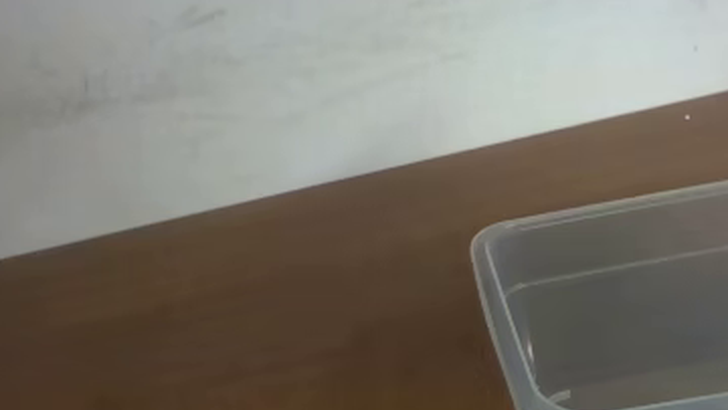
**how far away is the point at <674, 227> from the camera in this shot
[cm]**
Around 29.5 cm

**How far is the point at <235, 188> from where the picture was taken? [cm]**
Around 65.3 cm

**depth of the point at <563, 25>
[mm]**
Around 632 mm

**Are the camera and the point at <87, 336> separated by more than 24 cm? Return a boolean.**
True

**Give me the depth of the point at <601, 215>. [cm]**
Around 29.0 cm

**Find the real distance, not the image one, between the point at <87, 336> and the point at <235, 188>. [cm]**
Around 21.8 cm

